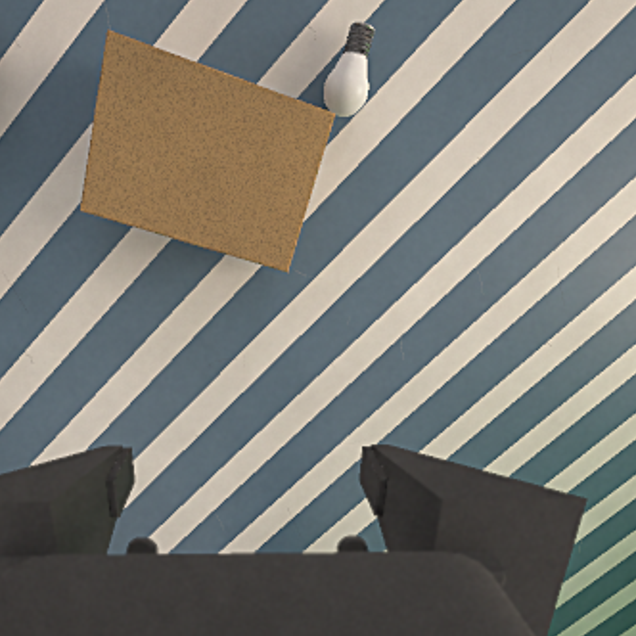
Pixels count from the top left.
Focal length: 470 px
(1) Does the bulb near <349, 73> lie beyond 70 centimetres of the camera?
Solution: Nope.
(2) I'd like to know which is nearer the camera: pixel <0, 332> or the box near <202, 154>.
Solution: box near <202, 154>
(3) Distance between pixel <303, 303> and the bulb near <349, 73> please
Report lengths in centimetres. A rough figure will do. Digits only.
Solution: 13
